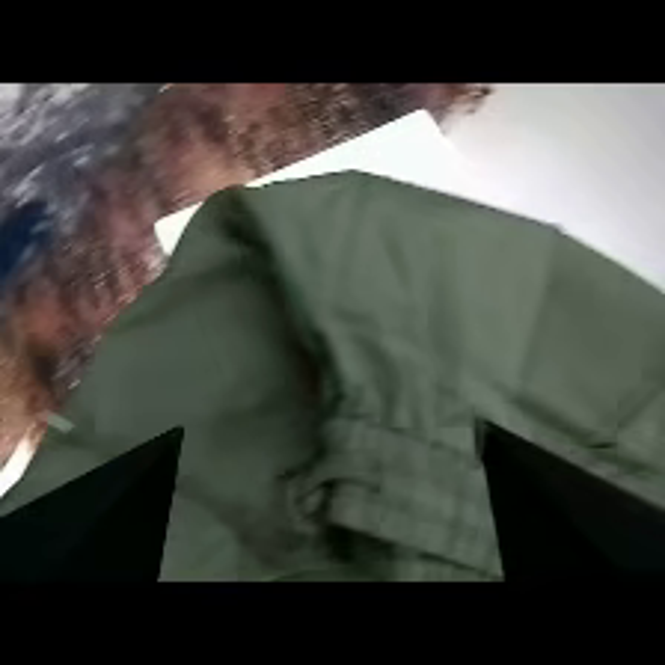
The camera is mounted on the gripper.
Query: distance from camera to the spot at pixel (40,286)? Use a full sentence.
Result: The distance between the lens and the spot at pixel (40,286) is 15.9 inches.
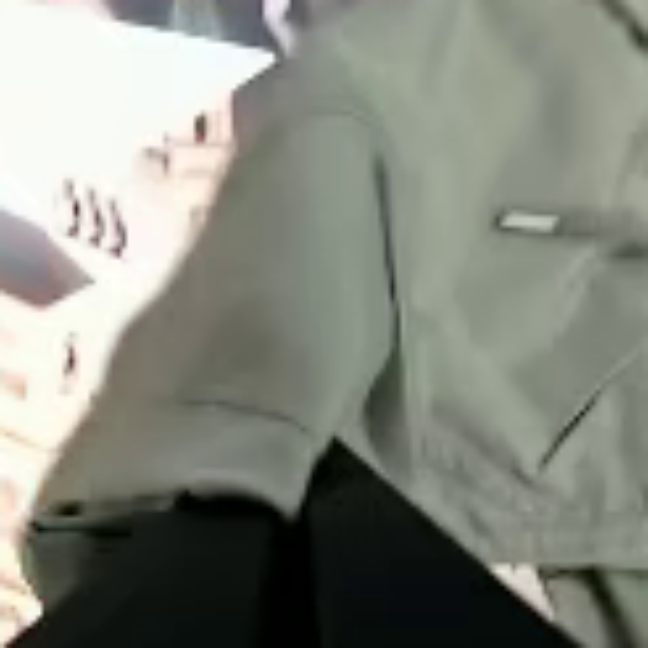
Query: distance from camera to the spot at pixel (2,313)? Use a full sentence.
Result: The distance between the lens and the spot at pixel (2,313) is 13.1 inches.
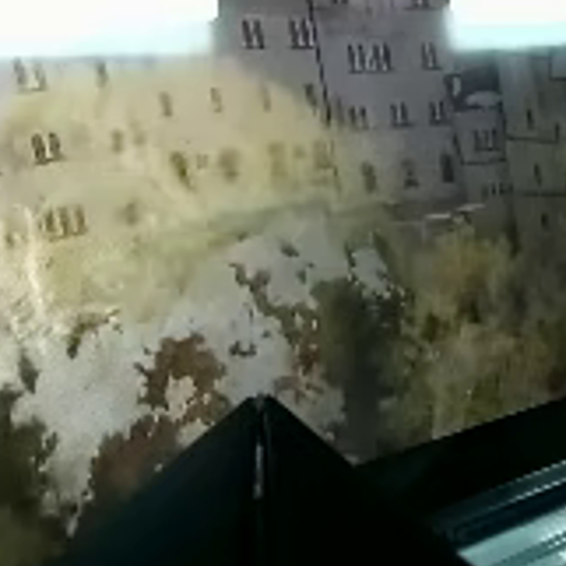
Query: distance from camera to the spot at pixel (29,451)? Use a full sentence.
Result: The distance between the lens and the spot at pixel (29,451) is 12.8 inches.
